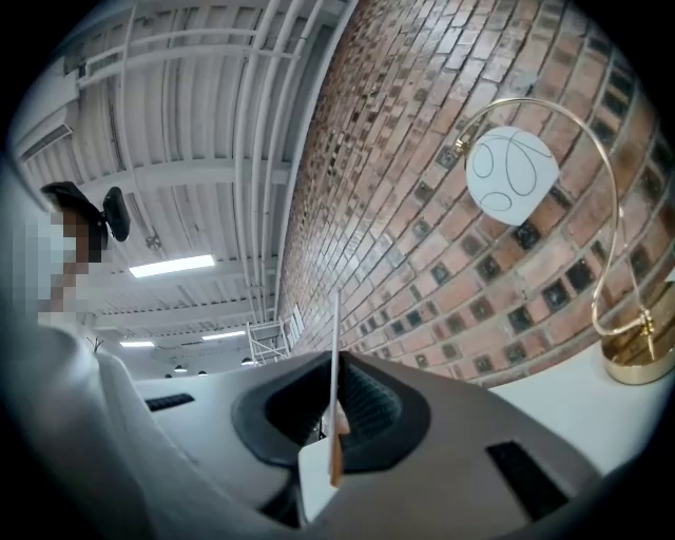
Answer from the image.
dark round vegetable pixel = no dark round vegetable visible
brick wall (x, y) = (444, 158)
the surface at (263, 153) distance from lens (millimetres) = 1177
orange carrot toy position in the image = orange carrot toy not found
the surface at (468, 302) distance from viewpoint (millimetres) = 289
